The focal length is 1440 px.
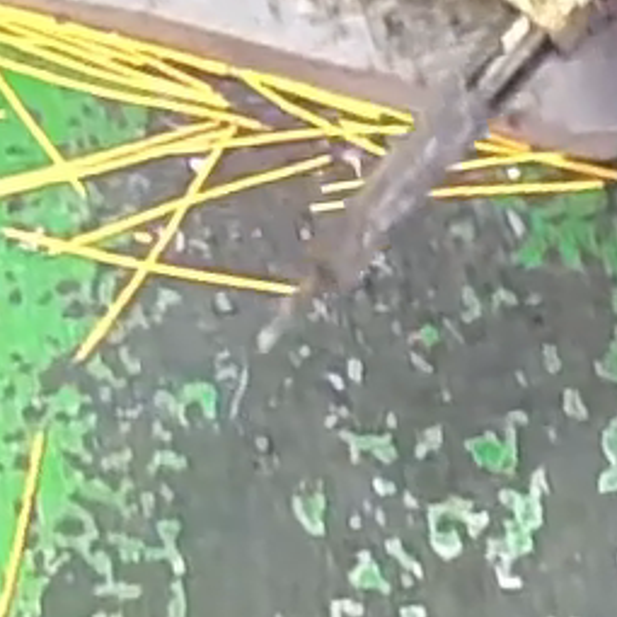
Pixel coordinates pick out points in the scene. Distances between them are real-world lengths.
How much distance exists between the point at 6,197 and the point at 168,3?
47 millimetres

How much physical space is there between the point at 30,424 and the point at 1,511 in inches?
0.62

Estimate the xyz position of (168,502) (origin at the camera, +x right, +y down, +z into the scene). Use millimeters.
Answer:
(-23, 31, 233)

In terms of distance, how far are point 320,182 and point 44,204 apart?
0.050 meters

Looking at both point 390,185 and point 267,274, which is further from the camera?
point 267,274

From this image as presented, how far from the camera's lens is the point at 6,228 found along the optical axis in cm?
25.9

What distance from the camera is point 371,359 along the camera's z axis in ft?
0.801

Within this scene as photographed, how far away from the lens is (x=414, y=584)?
0.226m

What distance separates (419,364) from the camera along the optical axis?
245 mm

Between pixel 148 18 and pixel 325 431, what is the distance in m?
0.087

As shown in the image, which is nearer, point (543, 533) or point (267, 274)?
point (543, 533)

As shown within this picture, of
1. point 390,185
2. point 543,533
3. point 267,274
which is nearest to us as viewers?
point 390,185

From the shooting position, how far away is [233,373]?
244 mm

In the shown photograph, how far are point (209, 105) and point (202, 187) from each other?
18mm

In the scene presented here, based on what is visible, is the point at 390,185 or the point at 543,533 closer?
the point at 390,185

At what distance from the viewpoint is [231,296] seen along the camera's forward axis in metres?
0.251

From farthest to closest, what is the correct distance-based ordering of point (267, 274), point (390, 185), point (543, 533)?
point (267, 274) > point (543, 533) > point (390, 185)

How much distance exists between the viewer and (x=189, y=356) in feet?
0.812

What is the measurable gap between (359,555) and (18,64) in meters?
0.117

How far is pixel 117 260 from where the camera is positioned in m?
0.254

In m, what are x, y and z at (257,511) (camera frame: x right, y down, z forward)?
(-0.008, 0.033, 0.233)

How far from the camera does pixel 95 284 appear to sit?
25.3 centimetres

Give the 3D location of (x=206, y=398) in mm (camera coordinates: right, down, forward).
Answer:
(-17, 15, 242)
